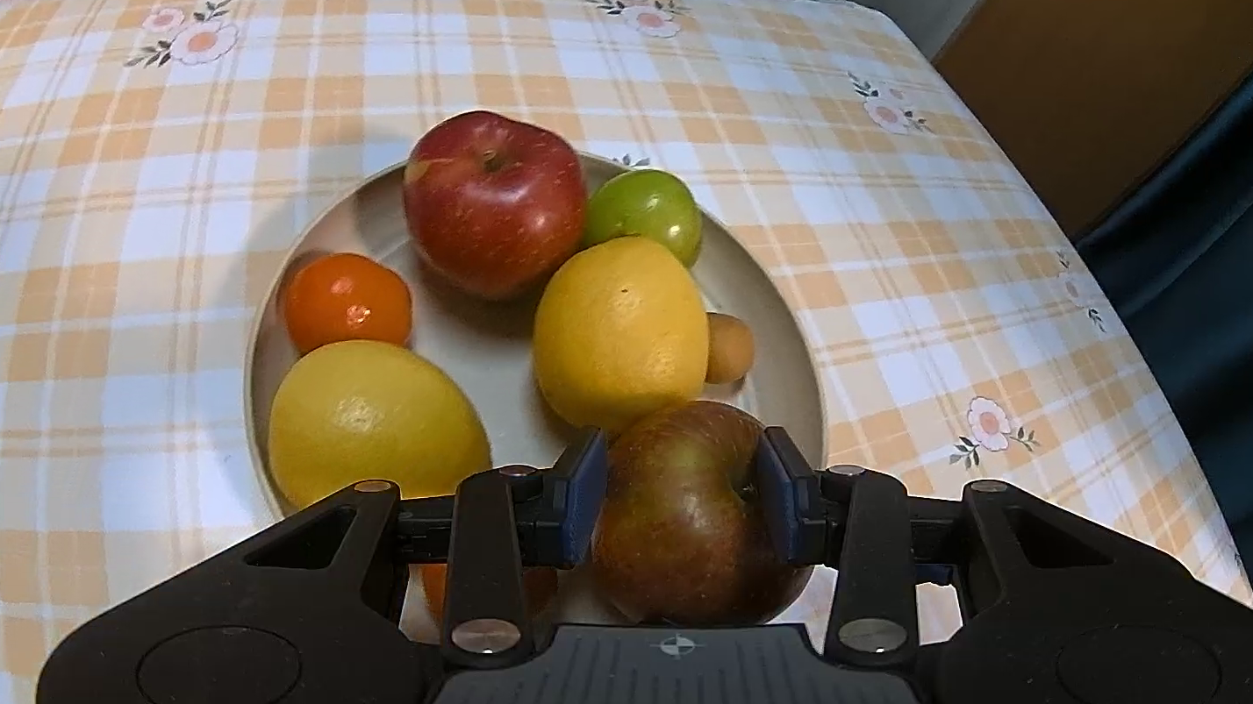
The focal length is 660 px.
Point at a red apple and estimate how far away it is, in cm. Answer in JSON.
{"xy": [496, 216], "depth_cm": 19.2}
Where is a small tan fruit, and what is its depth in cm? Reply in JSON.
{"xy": [728, 346], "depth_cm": 23.4}
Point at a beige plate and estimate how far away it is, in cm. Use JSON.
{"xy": [779, 325], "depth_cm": 25.1}
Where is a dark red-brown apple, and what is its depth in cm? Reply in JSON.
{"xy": [701, 518], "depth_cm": 13.1}
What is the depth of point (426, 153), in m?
0.196
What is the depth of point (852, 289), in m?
0.311
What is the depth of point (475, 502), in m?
0.092
